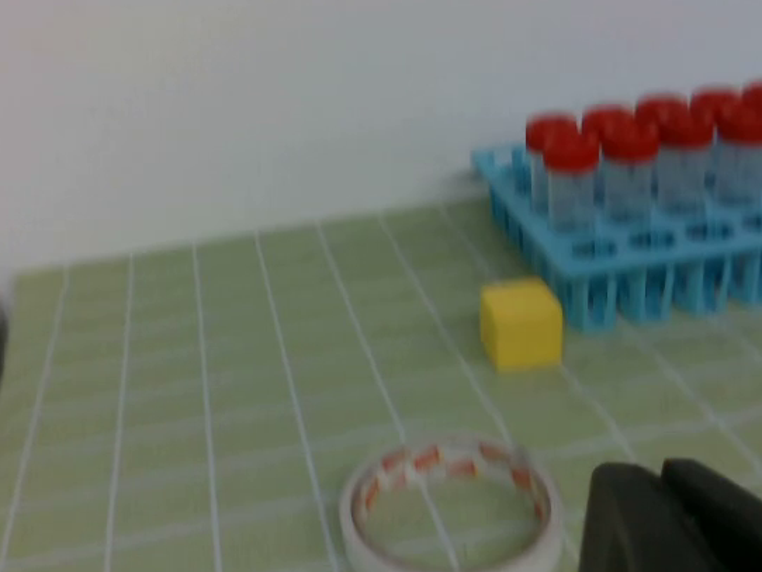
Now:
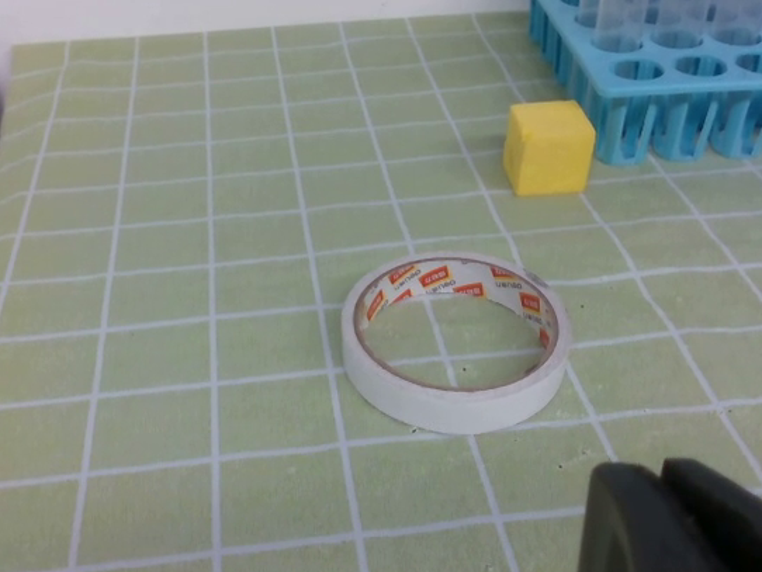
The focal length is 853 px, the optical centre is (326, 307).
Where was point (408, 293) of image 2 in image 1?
[403, 477]
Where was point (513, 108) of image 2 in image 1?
[483, 295]
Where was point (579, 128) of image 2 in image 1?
[546, 307]
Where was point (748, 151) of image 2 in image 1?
[712, 307]
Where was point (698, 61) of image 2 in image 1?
[649, 235]
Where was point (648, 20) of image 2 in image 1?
[597, 202]
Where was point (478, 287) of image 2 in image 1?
[470, 465]
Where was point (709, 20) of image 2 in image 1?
[654, 196]
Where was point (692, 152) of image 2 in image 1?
[658, 313]
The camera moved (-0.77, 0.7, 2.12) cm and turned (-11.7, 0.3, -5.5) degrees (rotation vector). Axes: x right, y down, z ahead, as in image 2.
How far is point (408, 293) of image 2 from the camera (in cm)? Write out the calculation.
In image 1: (403, 477)
Lens distortion: small
Corrected for the turn = (403, 477) rotated by (11.7, -0.3, 5.5) degrees = (389, 307)
Shift in x = 389 - 408 = -19 px
Pixels from centre = 389 - 326 = 63 px
Depth = (focal length * move right - pixels from centre * move ahead) / shift = (853 * (-0.77) - 63 * 2.12) / (-19) = (-656.81 - 133.56) / (-19) = -790.37 / (-19) = 41.6 cm
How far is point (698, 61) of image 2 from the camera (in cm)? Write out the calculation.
In image 1: (649, 235)
Lens distortion: small
Corrected for the turn = (649, 235) rotated by (11.7, -0.3, 5.5) degrees = (669, 87)
Shift in x = 669 - 698 = -29 px
Pixels from centre = 669 - 326 = 343 px
Depth = (focal length * move right - pixels from centre * move ahead) / shift = (853 * (-0.77) - 343 * 2.12) / (-29) = (-656.81 - 727.16) / (-29) = -1383.97 / (-29) = 47.7 cm
